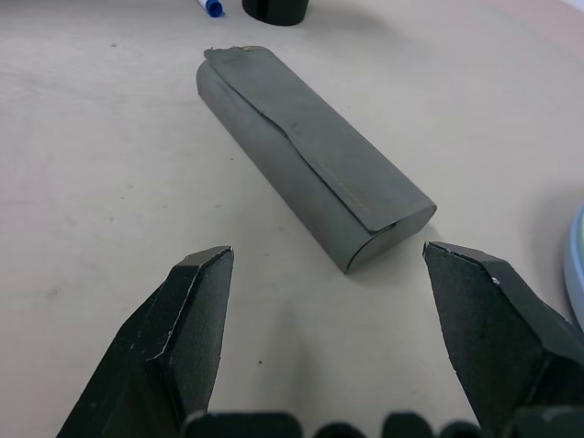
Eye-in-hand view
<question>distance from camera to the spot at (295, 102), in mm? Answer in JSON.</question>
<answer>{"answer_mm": 192}</answer>
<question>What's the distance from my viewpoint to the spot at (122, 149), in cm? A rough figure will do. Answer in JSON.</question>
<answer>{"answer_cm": 19}</answer>
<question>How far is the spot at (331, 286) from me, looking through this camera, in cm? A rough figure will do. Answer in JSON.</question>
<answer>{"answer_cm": 16}</answer>
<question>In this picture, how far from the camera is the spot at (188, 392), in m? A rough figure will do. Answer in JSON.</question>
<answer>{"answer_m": 0.07}</answer>
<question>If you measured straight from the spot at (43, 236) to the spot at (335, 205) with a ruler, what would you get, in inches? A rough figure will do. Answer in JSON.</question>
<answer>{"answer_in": 5}</answer>
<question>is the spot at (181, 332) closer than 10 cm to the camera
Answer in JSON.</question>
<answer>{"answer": true}</answer>
